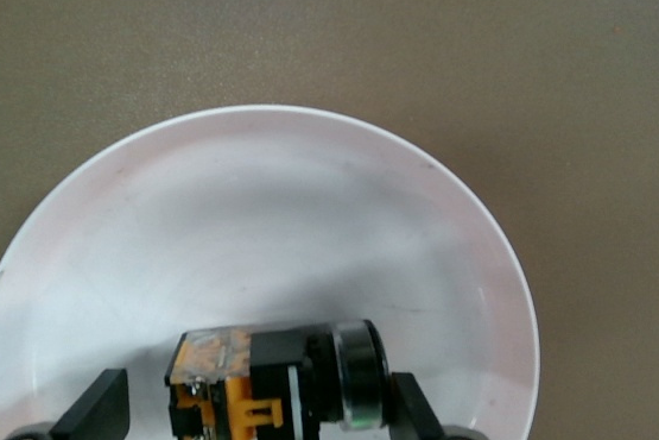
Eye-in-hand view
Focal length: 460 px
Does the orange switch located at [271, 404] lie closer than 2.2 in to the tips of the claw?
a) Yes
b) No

a

